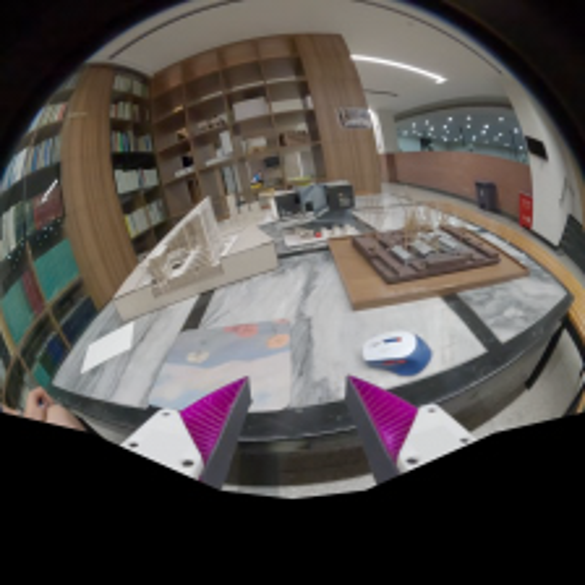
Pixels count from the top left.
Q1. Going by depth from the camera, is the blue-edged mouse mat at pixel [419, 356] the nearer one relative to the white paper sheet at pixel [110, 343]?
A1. yes

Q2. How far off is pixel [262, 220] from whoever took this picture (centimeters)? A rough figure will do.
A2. 138 centimetres

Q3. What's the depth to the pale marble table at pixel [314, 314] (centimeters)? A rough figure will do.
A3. 46 centimetres

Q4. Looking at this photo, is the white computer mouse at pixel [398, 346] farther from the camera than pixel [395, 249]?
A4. no

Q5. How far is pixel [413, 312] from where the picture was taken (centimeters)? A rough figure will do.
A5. 40 centimetres

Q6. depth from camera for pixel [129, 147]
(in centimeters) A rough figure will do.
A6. 170 centimetres

